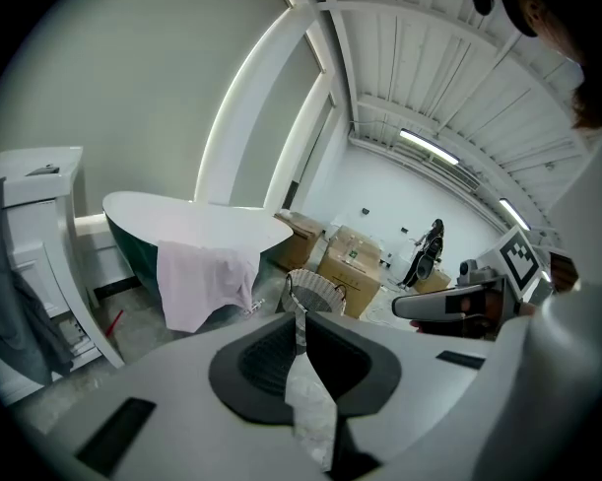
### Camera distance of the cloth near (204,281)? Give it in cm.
~34.0 centimeters.

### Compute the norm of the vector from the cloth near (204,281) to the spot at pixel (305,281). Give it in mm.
~737 millimeters.

